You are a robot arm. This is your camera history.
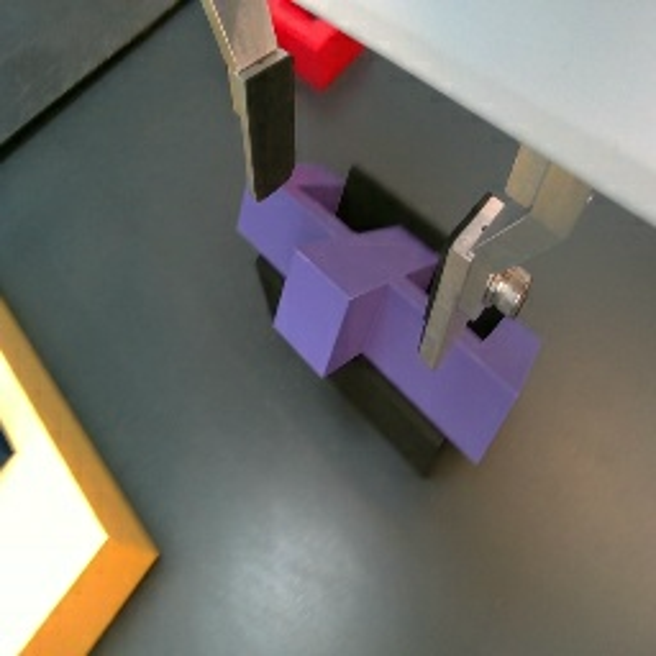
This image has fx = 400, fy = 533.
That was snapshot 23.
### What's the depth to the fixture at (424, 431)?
About 18.0 cm.

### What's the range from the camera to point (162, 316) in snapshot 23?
About 27.3 cm.

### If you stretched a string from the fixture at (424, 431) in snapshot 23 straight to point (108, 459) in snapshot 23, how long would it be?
About 18.5 cm.

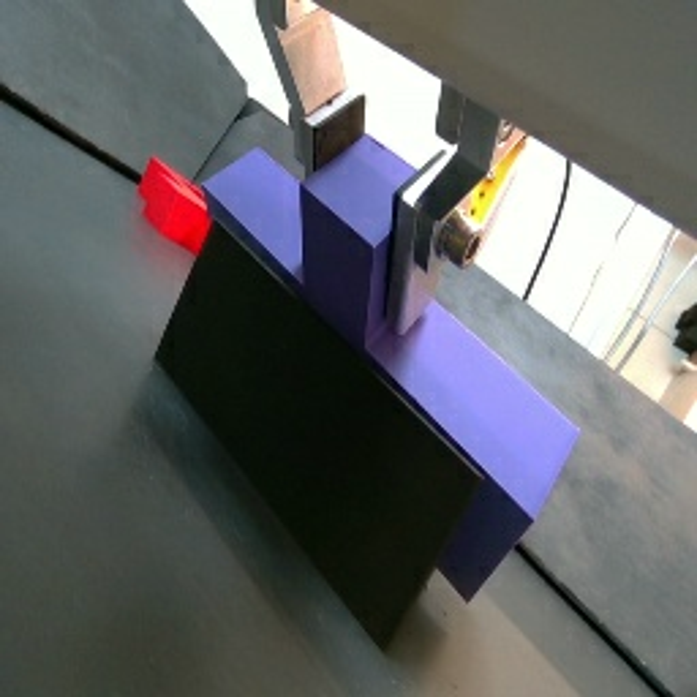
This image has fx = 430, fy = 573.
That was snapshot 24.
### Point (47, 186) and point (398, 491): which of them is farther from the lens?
Point (47, 186).

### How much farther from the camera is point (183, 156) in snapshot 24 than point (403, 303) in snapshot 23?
31.5 cm.

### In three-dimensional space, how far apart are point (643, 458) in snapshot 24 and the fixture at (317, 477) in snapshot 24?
About 35.2 cm.

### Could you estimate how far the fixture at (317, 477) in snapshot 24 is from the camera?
About 13.8 cm.

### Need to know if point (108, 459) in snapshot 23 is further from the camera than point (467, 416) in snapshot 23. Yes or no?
Yes.

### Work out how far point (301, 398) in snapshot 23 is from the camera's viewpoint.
About 24.3 cm.

